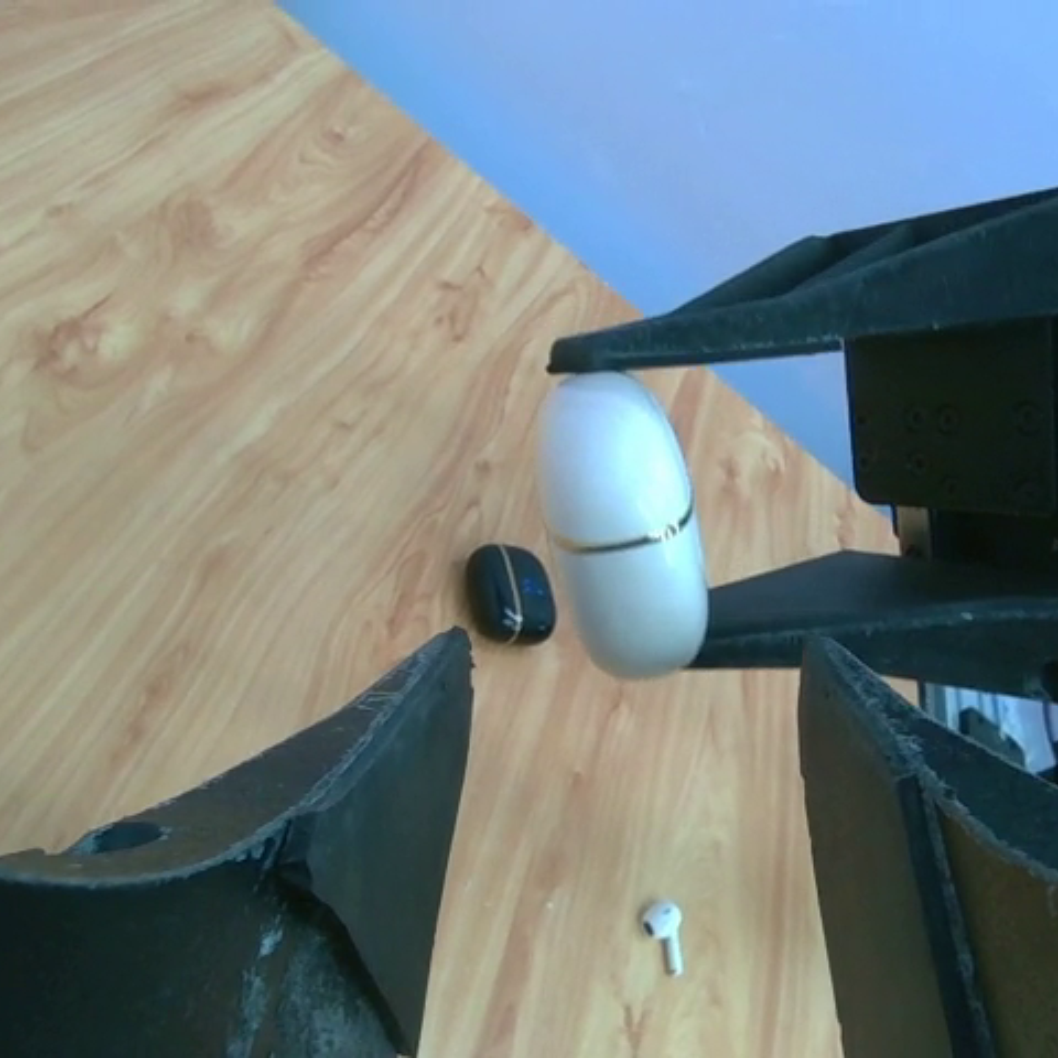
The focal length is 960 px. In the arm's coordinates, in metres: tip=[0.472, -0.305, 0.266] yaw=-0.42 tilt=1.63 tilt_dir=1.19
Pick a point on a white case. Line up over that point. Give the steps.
White case: pixel (624, 523)
Going straight down, the gripper lands at: (169, 1028)
Error right in the picture ≈ -0.005 m (measured in the arm's xy plane; from this camera angle, the point appears right of the landing spot)
Error up in the picture ≈ 0.021 m
Picture right, in the arm's axes = (cos(yaw), sin(yaw)) = (cos(-0.42), sin(-0.42)) = (0.913, -0.408)
Picture up, in the arm's axes = (-sin(yaw), cos(yaw)) = (0.408, 0.913)
Move = error right * picture right + error up * picture up = -0.005 * (0.913, -0.408) + 0.021 * (0.408, 0.913) = (0.004, 0.021) m
New position = tip + move = (0.472, -0.305) + (0.004, 0.021) = (0.476, -0.284) m
Length of the move = sqrt(0.004^2 + 0.021^2) = 0.021 m
Lined up to begin with (within 0.02 m)? 0.021 >= 0.02, so no
